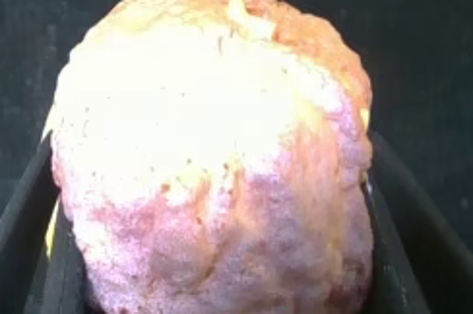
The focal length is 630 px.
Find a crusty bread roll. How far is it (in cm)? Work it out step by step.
Pixel: (208, 123)
Endpoints: (73, 222), (360, 190)
Apparent size = sqrt((360 - 73)**2 + (222 - 190)**2) = 289 px
Physical size ~ 4.9 cm
Depth = focal length * physical size / apparent size = 630 * 4.9 / 289 = 10.7 cm
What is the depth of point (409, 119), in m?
0.133
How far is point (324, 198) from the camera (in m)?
0.101
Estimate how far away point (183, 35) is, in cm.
10.8
